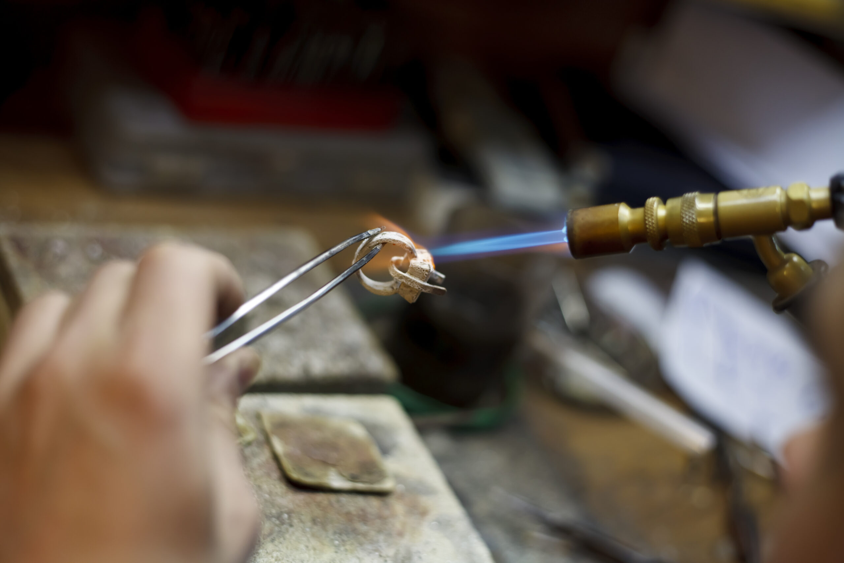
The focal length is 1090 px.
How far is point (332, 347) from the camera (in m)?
0.438
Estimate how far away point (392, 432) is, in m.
0.413
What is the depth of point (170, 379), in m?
0.293
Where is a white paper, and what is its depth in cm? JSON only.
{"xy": [739, 359], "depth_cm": 57.9}
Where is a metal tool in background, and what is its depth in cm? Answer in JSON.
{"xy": [619, 389], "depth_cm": 57.8}
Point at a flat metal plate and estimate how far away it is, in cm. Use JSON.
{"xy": [327, 453], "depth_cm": 38.3}
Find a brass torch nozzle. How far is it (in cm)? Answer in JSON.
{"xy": [695, 219], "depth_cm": 33.1}
